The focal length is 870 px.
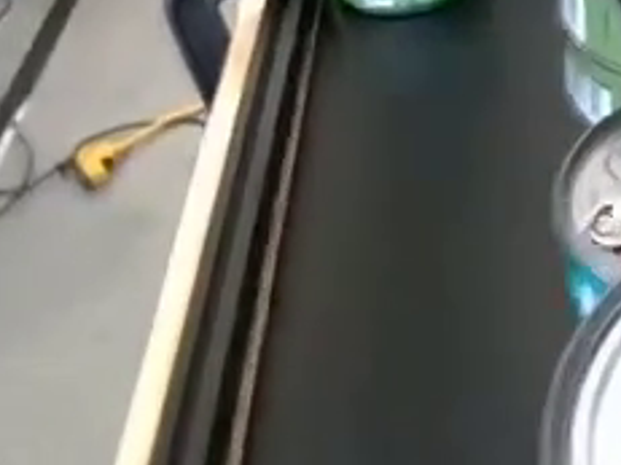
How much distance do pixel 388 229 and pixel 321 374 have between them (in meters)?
0.069

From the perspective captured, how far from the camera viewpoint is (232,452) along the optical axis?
298mm

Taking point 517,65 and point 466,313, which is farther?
point 517,65

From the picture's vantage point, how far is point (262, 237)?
1.171ft

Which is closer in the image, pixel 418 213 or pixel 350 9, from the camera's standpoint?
pixel 418 213

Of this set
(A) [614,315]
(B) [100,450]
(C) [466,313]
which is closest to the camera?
(A) [614,315]

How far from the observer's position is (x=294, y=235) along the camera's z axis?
0.361m

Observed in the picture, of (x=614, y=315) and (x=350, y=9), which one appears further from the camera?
(x=350, y=9)

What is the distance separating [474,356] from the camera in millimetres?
295

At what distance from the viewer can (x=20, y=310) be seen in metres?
1.660

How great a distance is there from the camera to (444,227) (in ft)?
1.112

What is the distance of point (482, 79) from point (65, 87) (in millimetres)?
1827

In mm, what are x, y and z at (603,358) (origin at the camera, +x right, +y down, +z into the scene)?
(53, 23, 150)

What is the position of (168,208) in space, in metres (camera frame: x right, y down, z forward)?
(-0.258, -0.041, 1.724)

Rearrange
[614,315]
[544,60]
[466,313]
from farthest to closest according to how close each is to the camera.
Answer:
[544,60] → [466,313] → [614,315]

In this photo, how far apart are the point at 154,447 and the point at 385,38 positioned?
23.0cm

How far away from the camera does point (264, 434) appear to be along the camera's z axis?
302mm

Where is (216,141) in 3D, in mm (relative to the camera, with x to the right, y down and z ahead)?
(-38, -38, 395)

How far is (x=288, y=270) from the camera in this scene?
0.349m

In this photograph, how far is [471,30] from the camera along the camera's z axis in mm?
414

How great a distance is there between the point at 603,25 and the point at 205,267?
0.170 meters

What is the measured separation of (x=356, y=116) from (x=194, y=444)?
6.80 inches

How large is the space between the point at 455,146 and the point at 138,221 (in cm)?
141.0
